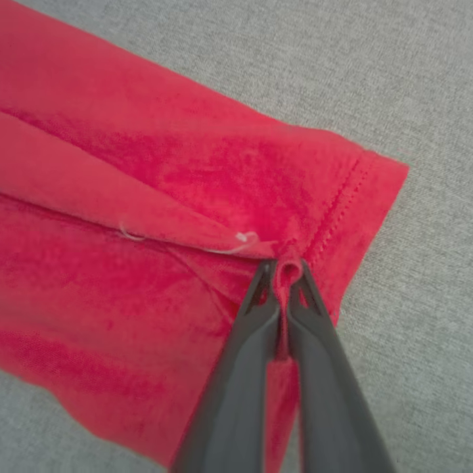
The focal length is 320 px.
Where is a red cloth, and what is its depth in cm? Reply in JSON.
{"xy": [102, 148], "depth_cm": 12.9}
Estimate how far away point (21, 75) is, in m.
0.14
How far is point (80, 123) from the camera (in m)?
0.13
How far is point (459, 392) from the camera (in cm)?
12.1
